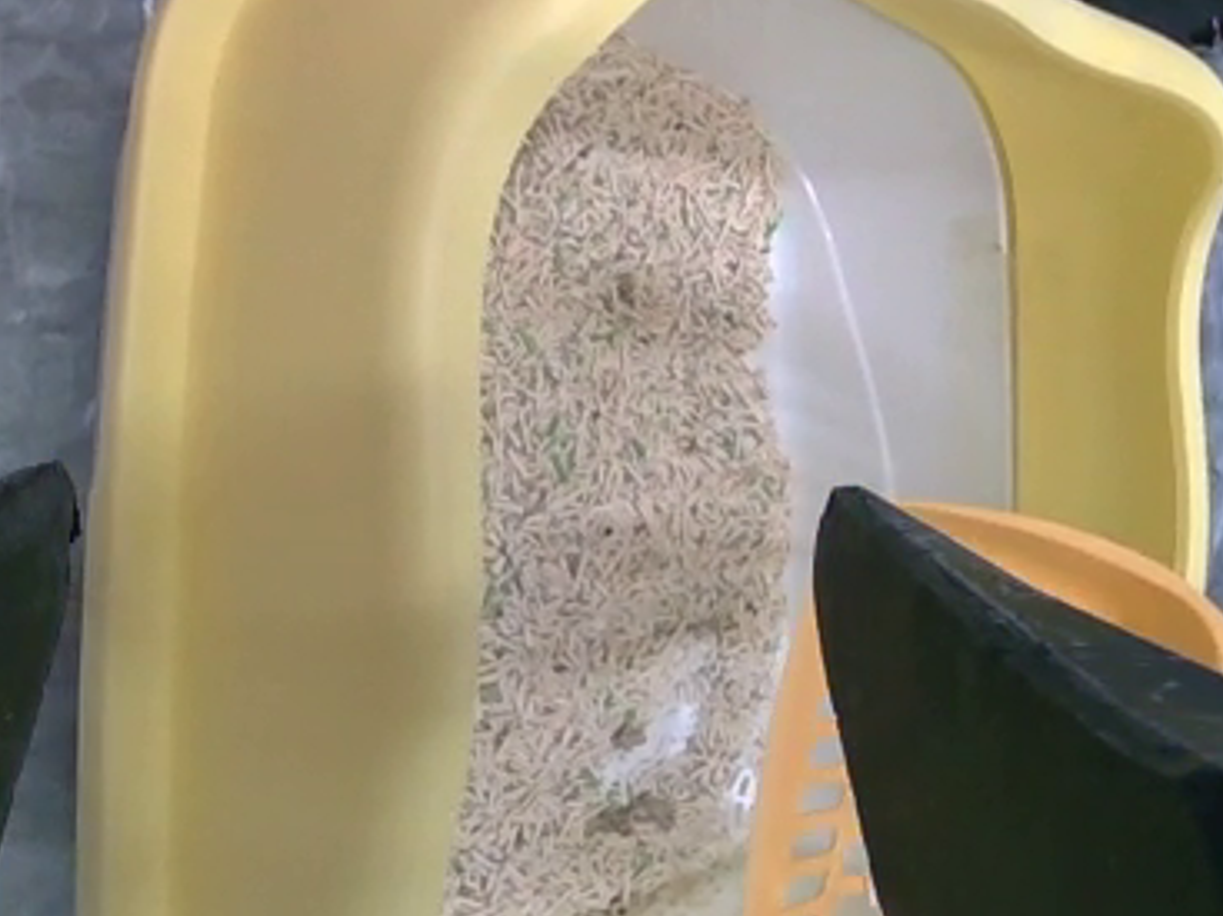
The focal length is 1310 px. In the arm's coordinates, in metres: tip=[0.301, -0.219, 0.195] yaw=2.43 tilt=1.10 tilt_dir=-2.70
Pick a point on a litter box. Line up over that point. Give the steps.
Litter box: at (1011, 161)
Spot straight below the gripper: (107, 480)
Offset right in the image ~ 0.259 m
Offset up in the image ~ 0.090 m
Image right, in the arm's axes = (cos(yaw), sin(yaw)) = (cos(2.43), sin(2.43)) = (-0.757, 0.653)
Image up, in the arm's axes = (-sin(yaw), cos(yaw)) = (-0.653, -0.757)
Move = offset right * image right + offset up * image up = 0.259 * (-0.757, 0.653) + 0.090 * (-0.653, -0.757) = (-0.255, 0.101) m
Goal = tip + move = (0.301, -0.219) + (-0.255, 0.101) = (0.046, -0.118) m
Length of the move = sqrt((-0.255)**2 + 0.101**2) = 0.274 m
Lined up before the move (within 0.02 m)? 0.274 >= 0.02, so no
